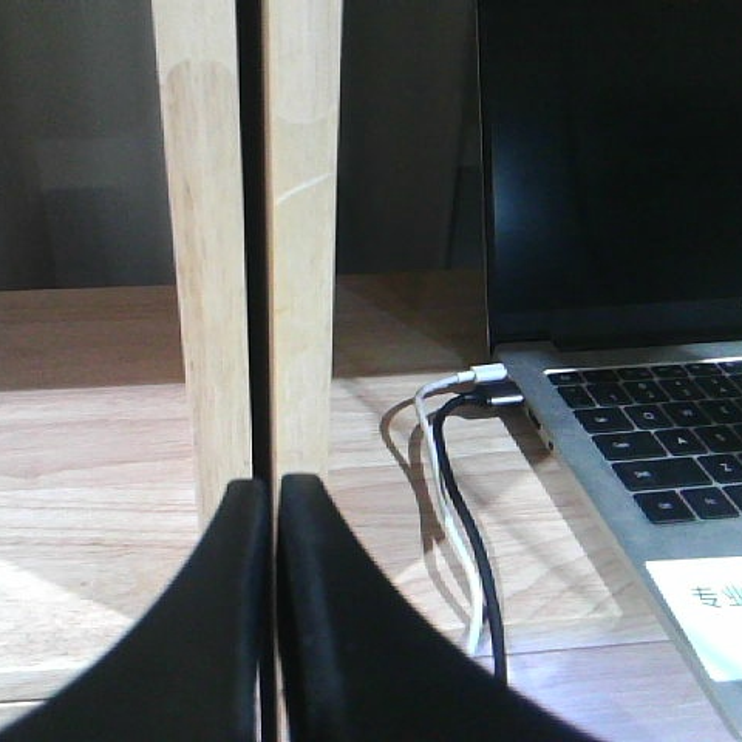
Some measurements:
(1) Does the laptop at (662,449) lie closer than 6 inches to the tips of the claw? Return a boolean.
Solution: False
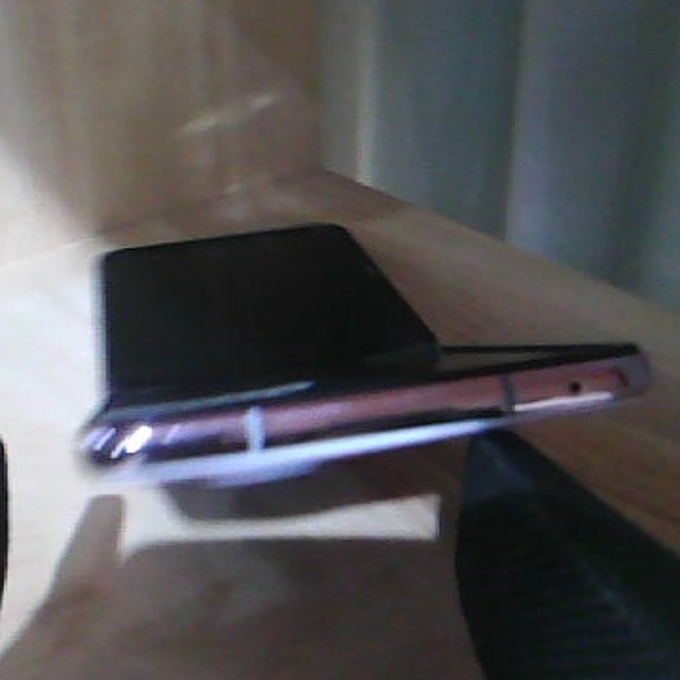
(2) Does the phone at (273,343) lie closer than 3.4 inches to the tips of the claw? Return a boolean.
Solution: False
